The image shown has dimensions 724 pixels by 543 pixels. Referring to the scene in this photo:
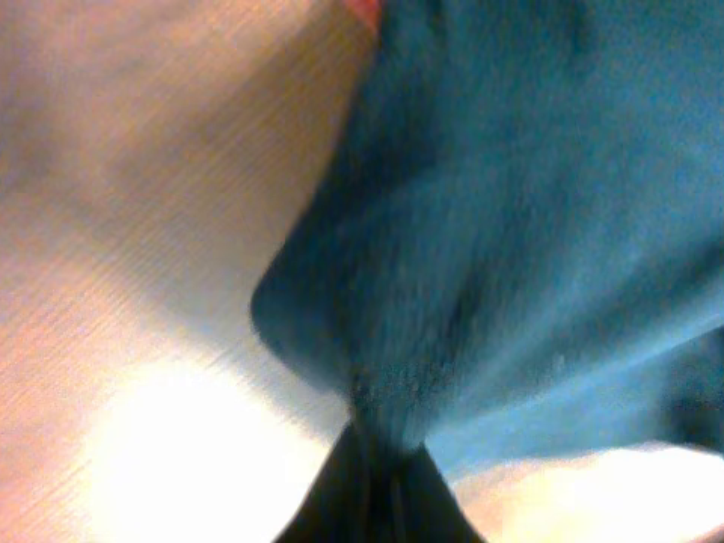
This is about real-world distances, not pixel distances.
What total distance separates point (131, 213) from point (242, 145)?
34 mm

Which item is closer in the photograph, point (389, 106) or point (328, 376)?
point (389, 106)

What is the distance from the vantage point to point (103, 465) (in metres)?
0.17

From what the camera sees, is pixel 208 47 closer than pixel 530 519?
Yes

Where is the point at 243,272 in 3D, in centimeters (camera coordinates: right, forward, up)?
(-3.3, 13.6, 0.0)

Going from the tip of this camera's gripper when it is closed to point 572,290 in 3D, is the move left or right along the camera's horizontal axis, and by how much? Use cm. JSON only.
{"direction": "right", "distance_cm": 6.0}

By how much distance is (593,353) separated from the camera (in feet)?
0.51

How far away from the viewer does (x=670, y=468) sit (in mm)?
192

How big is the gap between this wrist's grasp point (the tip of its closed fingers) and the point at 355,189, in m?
0.06

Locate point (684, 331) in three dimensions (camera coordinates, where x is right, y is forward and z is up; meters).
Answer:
(0.106, 0.157, -0.020)

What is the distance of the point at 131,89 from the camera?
0.11m

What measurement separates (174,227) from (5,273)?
0.155 ft

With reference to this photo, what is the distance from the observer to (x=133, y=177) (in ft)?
0.40

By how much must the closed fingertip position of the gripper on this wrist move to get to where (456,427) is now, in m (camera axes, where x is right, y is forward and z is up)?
(0.029, 0.068, -0.018)

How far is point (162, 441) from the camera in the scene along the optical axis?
16.3 cm

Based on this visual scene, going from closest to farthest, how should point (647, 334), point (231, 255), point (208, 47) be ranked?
point (208, 47) < point (231, 255) < point (647, 334)

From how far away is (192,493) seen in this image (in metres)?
0.18

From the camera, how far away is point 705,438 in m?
0.18

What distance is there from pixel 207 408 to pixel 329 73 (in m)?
0.11

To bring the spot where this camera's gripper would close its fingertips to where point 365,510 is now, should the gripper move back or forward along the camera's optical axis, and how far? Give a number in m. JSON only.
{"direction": "back", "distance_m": 0.032}

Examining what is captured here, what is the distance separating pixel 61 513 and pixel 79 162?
0.13 metres

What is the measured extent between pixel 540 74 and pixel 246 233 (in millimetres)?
83

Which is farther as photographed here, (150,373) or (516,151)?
(150,373)

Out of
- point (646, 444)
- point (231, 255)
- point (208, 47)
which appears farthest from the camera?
point (646, 444)

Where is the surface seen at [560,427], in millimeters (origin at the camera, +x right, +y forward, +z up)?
(72, 175, -57)

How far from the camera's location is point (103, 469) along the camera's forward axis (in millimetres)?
167

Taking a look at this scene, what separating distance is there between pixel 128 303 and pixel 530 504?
0.17 metres
